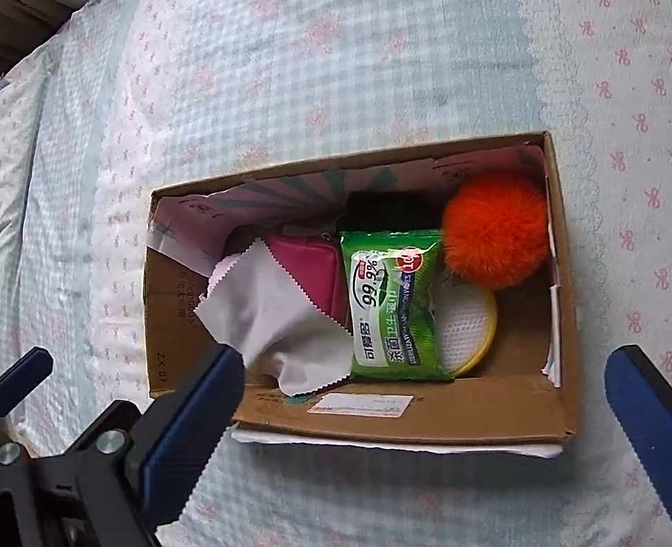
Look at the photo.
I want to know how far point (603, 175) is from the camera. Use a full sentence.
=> The estimated depth of point (603, 175) from the camera is 263 mm.
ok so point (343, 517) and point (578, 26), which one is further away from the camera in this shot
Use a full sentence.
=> In terms of distance to the camera, between point (343, 517) and point (578, 26) the larger belongs to point (343, 517).
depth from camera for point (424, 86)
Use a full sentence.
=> The depth of point (424, 86) is 334 mm.
